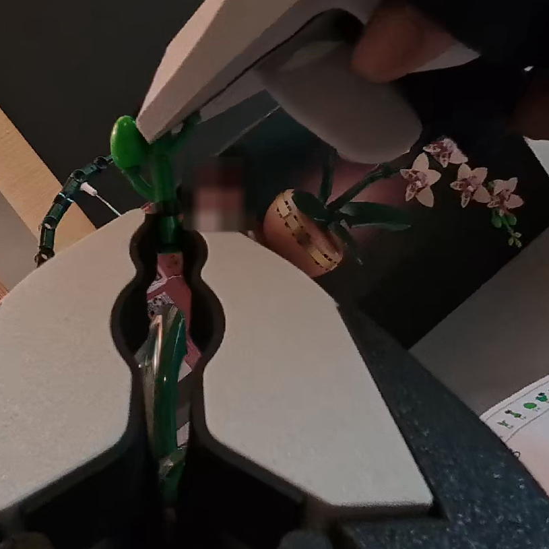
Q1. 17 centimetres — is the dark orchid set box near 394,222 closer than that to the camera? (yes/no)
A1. no

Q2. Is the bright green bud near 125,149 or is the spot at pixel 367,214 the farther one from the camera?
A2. The spot at pixel 367,214 is farther.

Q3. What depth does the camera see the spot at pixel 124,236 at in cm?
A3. About 11.0 centimetres from the camera.

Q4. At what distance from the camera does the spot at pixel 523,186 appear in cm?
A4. It's roughly 43.6 centimetres from the lens.

